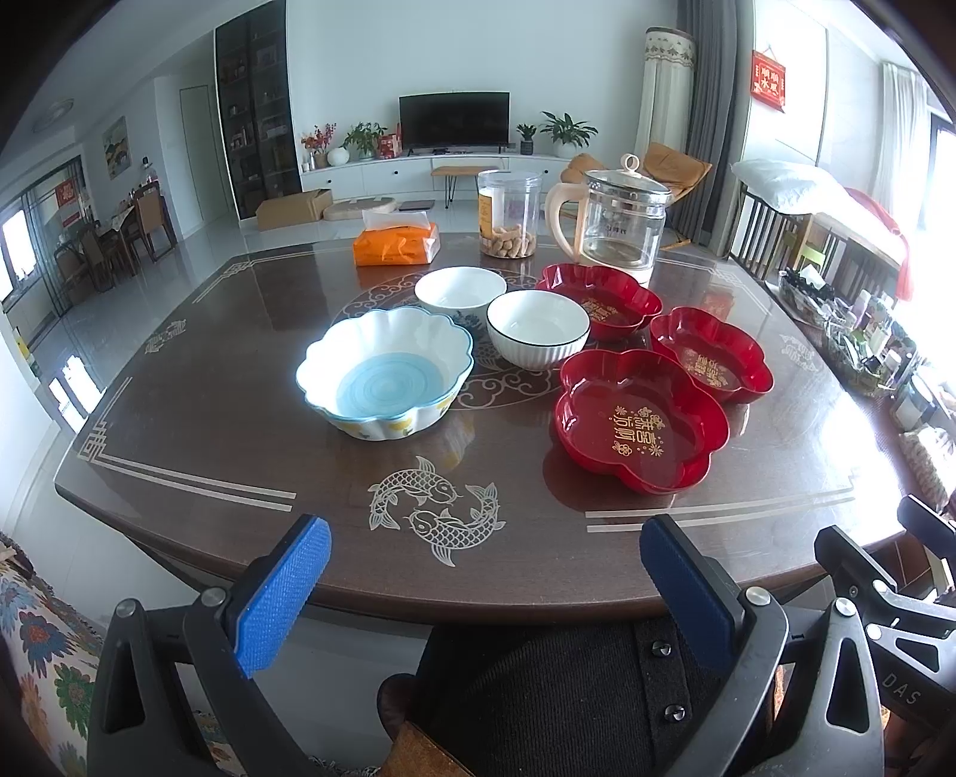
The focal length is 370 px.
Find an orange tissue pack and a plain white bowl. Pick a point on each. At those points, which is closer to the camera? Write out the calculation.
Orange tissue pack: pixel (393, 238), depth ≈ 58.4 cm
Plain white bowl: pixel (536, 327), depth ≈ 42.0 cm
Depths: 42.0 < 58.4
Closer to the camera: plain white bowl
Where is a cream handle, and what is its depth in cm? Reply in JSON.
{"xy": [562, 192], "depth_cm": 51.9}
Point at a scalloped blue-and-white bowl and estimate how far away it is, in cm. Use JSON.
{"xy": [383, 373], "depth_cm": 39.3}
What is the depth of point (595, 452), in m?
0.33
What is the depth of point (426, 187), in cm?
253.3
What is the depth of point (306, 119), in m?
2.10
